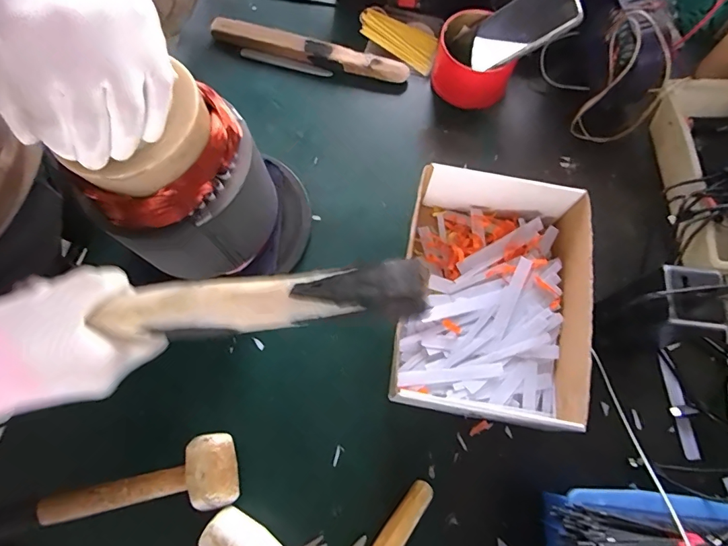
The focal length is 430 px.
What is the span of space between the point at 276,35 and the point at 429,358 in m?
0.477

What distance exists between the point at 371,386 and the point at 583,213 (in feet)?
0.941

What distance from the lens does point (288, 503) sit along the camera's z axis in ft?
1.367

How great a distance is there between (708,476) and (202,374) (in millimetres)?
522

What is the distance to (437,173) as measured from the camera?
0.458 m

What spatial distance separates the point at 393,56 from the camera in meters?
0.598

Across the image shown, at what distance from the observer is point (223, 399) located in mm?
448

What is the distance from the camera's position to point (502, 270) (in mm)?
467

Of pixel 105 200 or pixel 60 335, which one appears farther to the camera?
pixel 105 200

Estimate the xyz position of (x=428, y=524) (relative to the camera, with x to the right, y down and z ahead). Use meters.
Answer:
(0.063, 0.243, 0.413)

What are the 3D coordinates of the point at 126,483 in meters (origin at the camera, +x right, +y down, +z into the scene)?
(-0.223, 0.197, 0.401)

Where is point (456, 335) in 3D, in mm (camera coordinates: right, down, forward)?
(96, 65, 445)

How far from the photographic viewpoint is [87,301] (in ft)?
0.900

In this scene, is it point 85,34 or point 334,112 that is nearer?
point 85,34

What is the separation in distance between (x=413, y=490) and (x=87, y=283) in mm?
322

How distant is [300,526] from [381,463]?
0.095m

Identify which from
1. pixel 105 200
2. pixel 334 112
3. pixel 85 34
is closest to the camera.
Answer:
pixel 85 34

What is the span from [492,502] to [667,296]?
0.827 ft

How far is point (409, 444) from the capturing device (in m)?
0.433

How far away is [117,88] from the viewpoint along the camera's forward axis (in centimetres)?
25.3

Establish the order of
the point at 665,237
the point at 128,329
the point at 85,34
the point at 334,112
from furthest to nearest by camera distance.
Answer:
the point at 334,112, the point at 665,237, the point at 128,329, the point at 85,34

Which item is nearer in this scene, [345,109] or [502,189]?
[502,189]

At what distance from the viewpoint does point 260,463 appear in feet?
1.407
